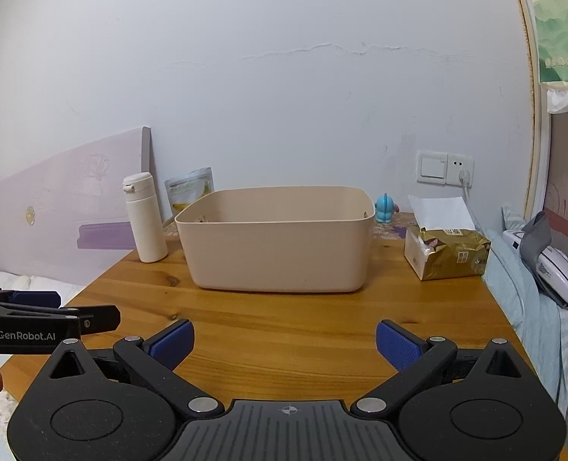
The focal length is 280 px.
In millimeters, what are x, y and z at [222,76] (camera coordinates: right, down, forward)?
(-172, -437, 712)

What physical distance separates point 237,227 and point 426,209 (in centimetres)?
33.7

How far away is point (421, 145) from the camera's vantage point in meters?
0.682

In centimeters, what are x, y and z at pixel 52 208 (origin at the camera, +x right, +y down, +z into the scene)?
(-95.1, -12.0, 89.1)

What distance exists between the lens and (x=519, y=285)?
385 mm

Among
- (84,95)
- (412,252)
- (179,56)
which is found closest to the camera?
(412,252)

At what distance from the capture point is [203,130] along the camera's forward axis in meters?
0.779

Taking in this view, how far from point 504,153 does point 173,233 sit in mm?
954

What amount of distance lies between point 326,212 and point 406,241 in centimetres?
16.3

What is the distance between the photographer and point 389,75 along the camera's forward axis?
0.633 metres

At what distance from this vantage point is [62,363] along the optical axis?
0.205ft

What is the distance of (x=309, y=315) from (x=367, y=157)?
50.9 cm

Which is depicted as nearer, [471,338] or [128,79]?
[471,338]

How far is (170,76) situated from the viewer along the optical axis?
0.732 meters

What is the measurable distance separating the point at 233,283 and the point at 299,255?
0.370ft

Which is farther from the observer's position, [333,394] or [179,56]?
[179,56]

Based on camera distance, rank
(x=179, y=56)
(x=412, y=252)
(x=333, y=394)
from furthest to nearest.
1. (x=179, y=56)
2. (x=412, y=252)
3. (x=333, y=394)

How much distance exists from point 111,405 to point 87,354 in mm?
29

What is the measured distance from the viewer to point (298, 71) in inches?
26.59

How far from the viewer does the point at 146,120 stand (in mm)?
795

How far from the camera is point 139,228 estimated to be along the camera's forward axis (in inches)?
20.40

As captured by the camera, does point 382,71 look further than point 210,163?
No

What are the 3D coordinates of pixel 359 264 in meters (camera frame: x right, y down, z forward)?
(0.103, 0.046, 0.381)
